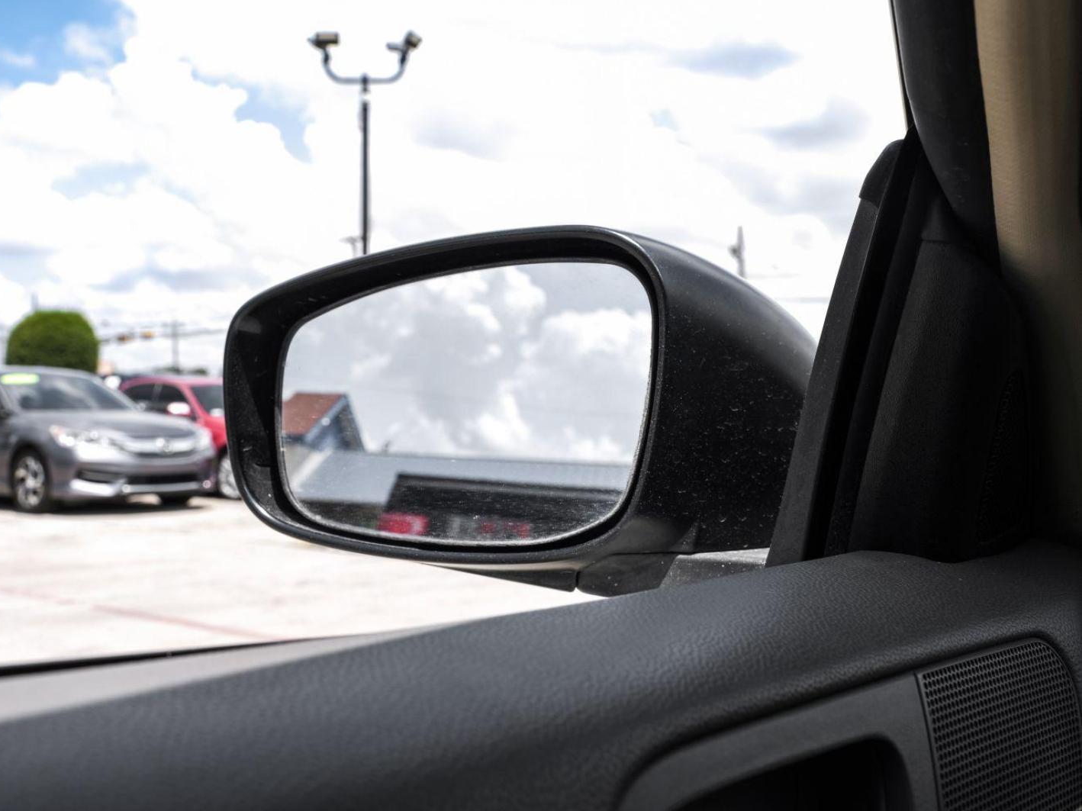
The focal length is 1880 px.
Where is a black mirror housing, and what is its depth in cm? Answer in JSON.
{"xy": [679, 444], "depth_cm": 79.8}
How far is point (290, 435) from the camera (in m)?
0.98
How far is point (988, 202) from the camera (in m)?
0.77
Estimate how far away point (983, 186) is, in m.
0.76
